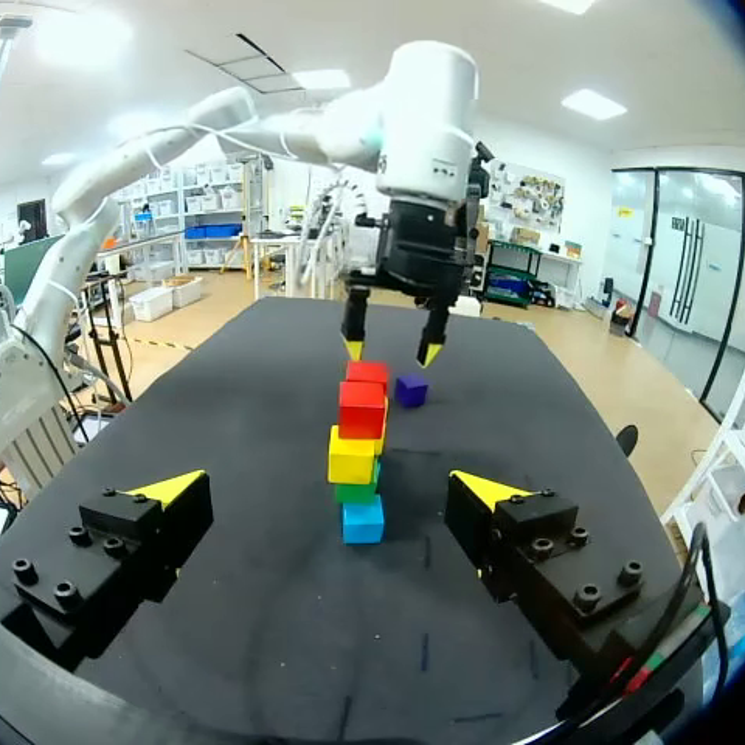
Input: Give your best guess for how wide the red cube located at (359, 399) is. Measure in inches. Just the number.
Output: 1.2
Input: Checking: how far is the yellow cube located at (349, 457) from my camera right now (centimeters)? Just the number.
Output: 21.1
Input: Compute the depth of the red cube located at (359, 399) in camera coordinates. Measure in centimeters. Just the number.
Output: 21.6
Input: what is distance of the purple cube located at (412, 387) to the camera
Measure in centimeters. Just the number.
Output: 40.1
